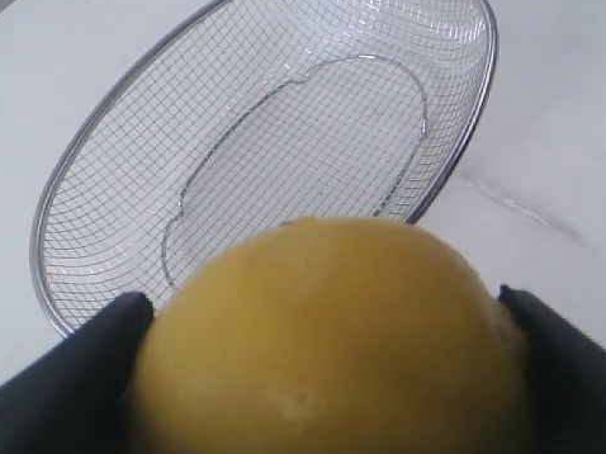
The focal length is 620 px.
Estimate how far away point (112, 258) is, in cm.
37.4
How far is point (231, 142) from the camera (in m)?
0.428
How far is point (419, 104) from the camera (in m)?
0.400
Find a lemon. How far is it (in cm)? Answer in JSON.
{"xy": [336, 360], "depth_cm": 7.8}
